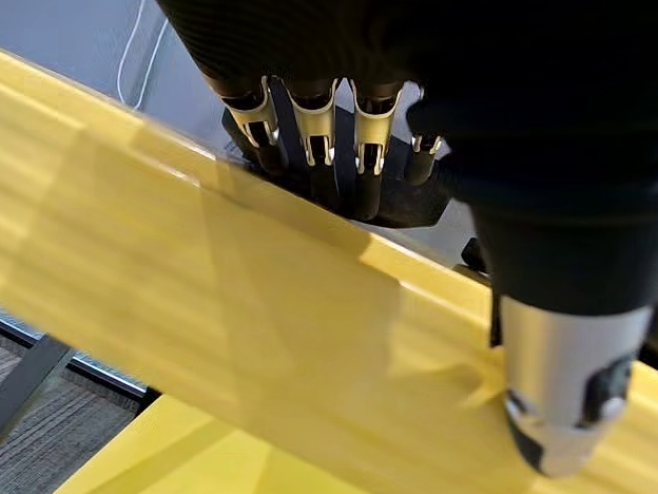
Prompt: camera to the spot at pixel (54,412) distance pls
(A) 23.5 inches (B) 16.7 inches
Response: A

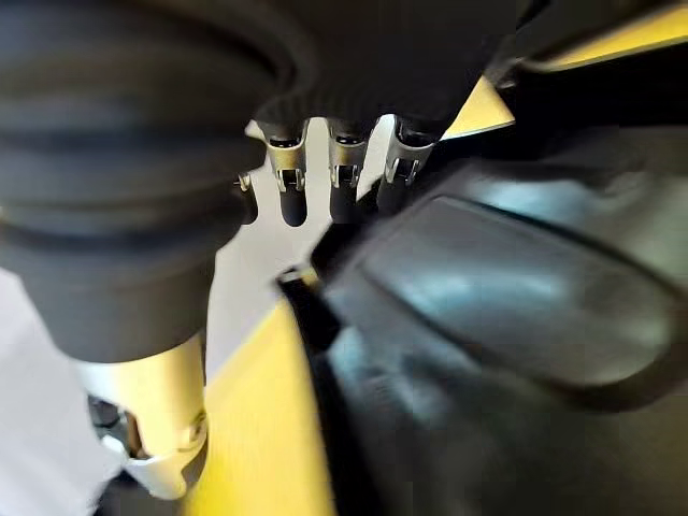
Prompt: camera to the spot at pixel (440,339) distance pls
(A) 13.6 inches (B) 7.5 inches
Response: B

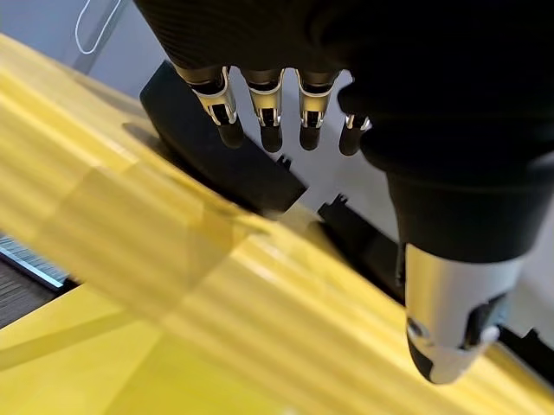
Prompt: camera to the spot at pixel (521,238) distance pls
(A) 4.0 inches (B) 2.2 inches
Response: B

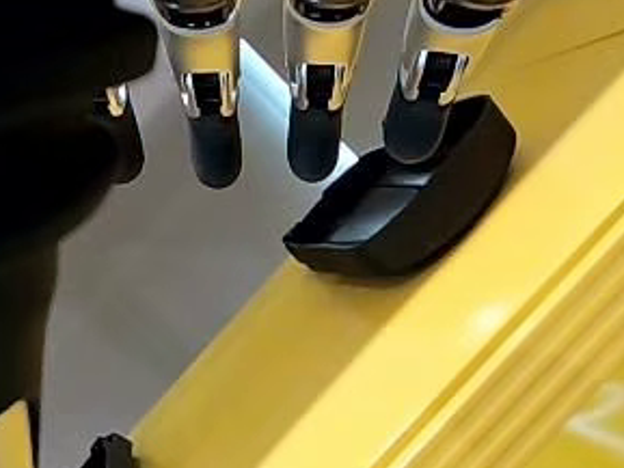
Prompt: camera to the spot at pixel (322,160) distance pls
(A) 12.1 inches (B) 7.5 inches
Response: B

